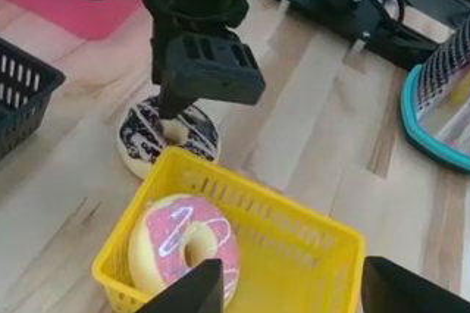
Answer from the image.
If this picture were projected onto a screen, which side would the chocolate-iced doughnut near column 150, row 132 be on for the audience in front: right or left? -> left
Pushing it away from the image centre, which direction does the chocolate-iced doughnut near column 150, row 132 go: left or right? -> left
